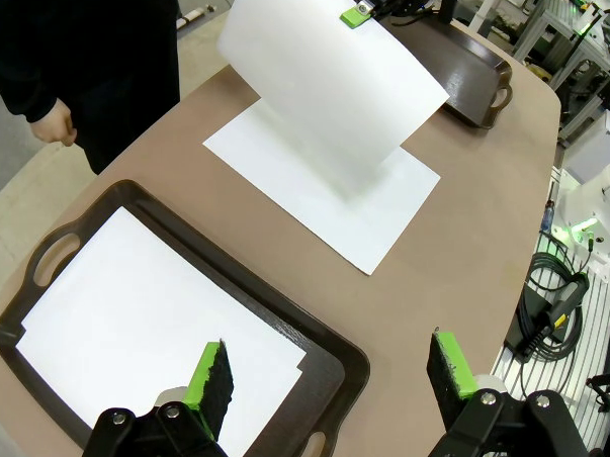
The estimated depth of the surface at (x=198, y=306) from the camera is 41 centimetres.
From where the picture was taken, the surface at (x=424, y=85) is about 37 centimetres away.
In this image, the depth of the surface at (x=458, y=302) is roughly 47 centimetres.
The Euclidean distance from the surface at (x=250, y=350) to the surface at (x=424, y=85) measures 35 centimetres.
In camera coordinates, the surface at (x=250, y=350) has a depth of 40 centimetres.
